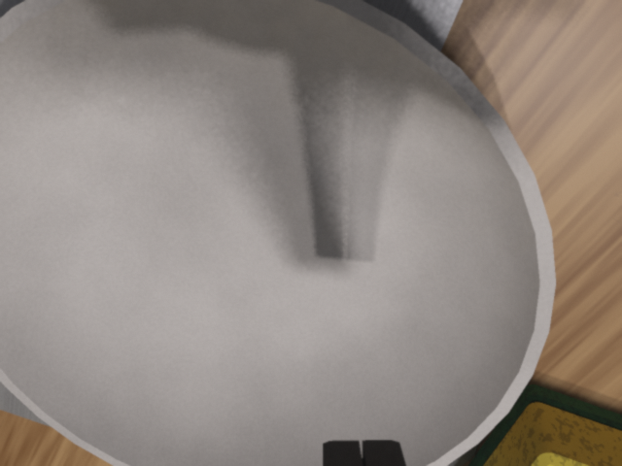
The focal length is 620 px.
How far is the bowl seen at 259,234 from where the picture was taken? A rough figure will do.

16 cm

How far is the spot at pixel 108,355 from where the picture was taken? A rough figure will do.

17 cm

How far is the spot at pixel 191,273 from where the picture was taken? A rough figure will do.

17 cm

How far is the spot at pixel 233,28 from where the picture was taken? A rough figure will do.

12 cm

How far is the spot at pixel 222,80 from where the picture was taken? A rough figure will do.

14 cm

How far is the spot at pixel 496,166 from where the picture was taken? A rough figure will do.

12 cm

